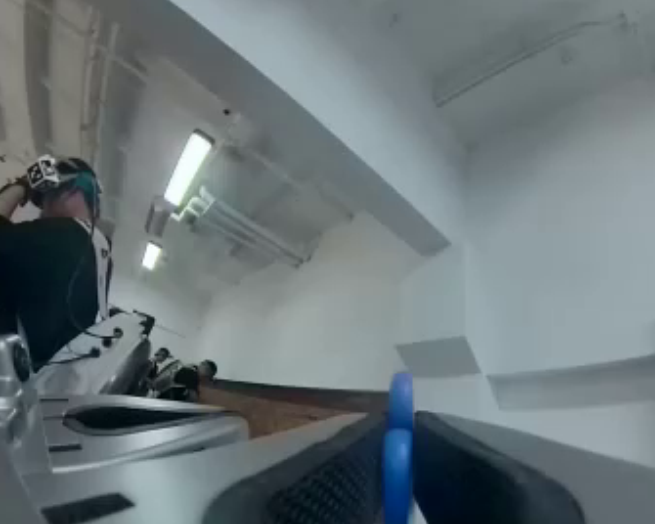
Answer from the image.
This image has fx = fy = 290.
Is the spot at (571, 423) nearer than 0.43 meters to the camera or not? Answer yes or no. no
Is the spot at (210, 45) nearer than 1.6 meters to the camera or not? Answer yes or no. yes
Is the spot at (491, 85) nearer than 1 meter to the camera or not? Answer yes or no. no
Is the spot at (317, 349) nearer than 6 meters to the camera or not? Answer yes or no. yes
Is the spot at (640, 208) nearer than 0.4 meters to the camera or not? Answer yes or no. no
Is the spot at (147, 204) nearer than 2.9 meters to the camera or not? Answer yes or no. no
